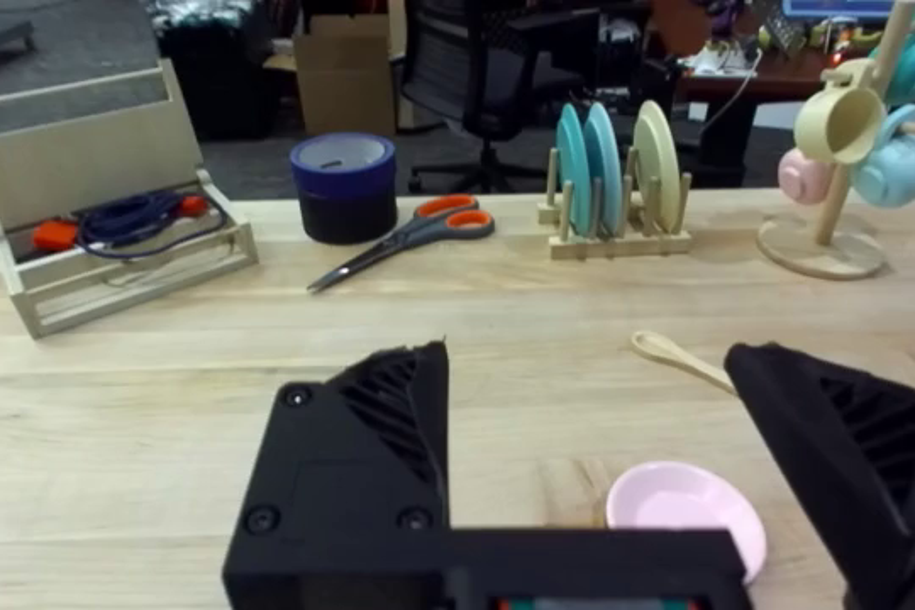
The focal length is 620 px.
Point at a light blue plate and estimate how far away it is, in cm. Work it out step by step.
Pixel: (602, 155)
Opposite edges: (596, 103), (612, 233)
Size in the image = sqrt((612 - 596)**2 + (233 - 103)**2) = 131 px
Real size ~ 10.9 cm
Distance from the camera = focal length * real size / size in the image = 620 * 10.9 / 131 = 51.6 cm
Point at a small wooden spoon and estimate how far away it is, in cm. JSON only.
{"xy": [654, 346], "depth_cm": 45.2}
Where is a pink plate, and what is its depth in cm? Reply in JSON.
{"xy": [666, 497], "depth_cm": 34.4}
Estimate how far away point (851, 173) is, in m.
0.486
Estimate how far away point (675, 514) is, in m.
0.335
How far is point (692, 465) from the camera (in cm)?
36.8
